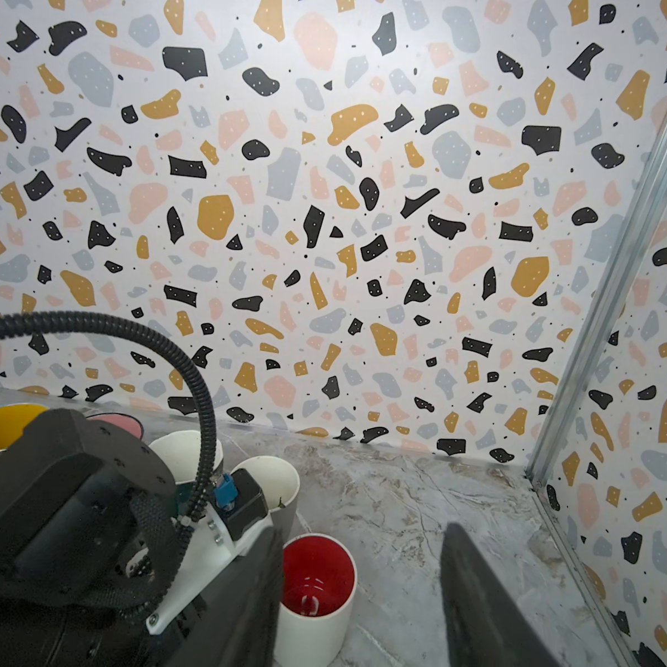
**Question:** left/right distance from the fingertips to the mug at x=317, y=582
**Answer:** Left: 4.7 centimetres

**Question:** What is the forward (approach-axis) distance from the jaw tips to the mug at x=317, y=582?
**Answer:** Approx. 19.3 centimetres

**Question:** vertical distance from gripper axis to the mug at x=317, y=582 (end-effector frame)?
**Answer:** Down: 33.6 centimetres

